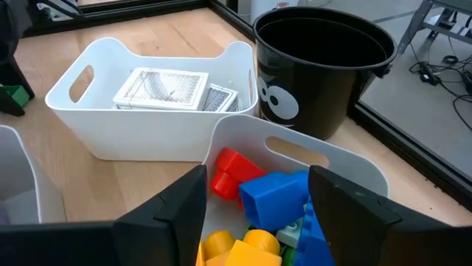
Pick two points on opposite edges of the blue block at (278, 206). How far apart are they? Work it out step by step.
Physical size ≈ 4.1 cm
Edges: (270, 173), (284, 226)
Apparent size = √((284 − 270)² + (226 − 173)²) = 55 px
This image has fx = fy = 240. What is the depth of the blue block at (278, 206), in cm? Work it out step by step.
Depth = focal length × physical size / apparent size = 240 × 4.1 / 55 = 17.9 cm
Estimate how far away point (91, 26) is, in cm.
48.9
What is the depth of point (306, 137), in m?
0.191
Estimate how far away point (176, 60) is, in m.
0.308
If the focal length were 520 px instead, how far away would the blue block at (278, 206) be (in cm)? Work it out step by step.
Depth = focal length × physical size / apparent size = 520 × 4.1 / 55 = 38.8 cm
